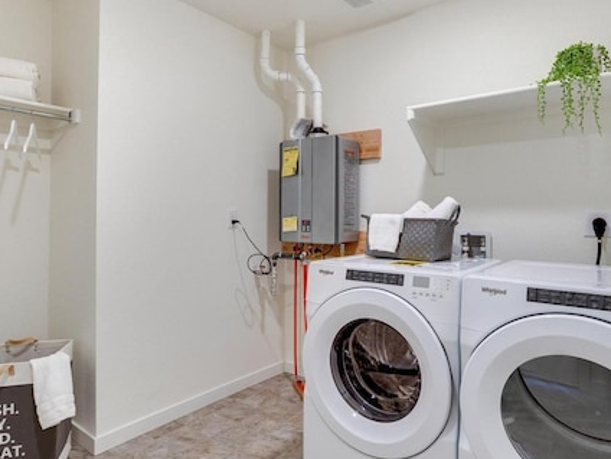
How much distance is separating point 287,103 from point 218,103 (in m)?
0.64

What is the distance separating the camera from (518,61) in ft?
6.89

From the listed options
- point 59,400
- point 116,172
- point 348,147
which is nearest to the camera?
point 59,400

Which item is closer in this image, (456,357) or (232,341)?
(456,357)

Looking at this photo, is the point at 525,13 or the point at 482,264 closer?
the point at 482,264

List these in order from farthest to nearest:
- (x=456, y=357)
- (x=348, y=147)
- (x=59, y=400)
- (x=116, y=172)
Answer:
(x=348, y=147), (x=116, y=172), (x=59, y=400), (x=456, y=357)

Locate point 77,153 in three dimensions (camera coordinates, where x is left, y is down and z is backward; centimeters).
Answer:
(115, -38, -206)

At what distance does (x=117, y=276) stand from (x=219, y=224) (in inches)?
27.8

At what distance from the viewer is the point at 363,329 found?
171 centimetres

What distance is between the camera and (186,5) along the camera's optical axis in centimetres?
236

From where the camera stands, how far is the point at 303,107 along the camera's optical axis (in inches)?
108

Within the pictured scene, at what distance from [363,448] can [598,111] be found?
5.78 feet

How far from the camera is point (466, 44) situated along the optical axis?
226 cm

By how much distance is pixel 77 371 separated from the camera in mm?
2046

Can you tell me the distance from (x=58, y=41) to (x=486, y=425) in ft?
8.75

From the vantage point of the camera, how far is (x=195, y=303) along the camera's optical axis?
2.40 meters

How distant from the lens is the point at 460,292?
4.54ft

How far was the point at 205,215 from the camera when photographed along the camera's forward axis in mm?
2454

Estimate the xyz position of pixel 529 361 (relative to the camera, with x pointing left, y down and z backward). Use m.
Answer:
(-0.72, 0.42, -1.34)

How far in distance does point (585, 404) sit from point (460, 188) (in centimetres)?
121

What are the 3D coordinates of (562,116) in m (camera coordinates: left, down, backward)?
(-1.20, -0.53, -1.97)

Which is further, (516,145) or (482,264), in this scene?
(516,145)

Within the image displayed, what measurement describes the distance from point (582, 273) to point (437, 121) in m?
1.11
